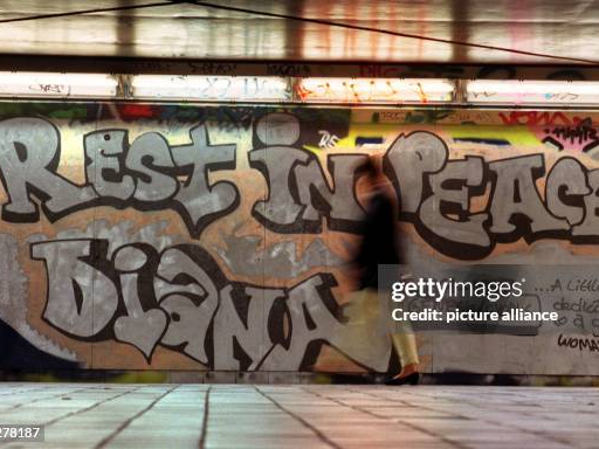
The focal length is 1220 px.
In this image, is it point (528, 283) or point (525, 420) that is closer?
point (525, 420)

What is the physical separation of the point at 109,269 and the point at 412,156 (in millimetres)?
3999

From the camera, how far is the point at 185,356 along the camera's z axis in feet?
49.0

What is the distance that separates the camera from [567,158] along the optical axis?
50.0 ft

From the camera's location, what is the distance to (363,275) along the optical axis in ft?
42.9

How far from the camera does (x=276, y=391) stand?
12.0 meters

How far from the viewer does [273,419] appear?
7.94m

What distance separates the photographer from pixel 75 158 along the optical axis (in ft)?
49.6

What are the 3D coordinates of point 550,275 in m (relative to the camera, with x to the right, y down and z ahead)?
(3.11, 0.63, 15.14)

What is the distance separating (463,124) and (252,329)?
144 inches

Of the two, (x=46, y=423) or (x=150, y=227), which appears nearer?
(x=46, y=423)

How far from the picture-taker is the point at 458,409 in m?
9.18

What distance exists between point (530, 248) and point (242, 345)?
3760 mm

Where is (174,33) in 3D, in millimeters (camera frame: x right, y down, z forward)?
(-1330, -2042, 13079)

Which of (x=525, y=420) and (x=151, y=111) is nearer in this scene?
(x=525, y=420)

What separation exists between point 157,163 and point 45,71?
5.74ft

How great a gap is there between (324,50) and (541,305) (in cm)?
423

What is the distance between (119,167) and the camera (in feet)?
49.6

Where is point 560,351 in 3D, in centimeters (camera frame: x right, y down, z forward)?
(323, 157, 1509)

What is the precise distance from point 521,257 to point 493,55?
266 cm

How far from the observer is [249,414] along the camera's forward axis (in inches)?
327
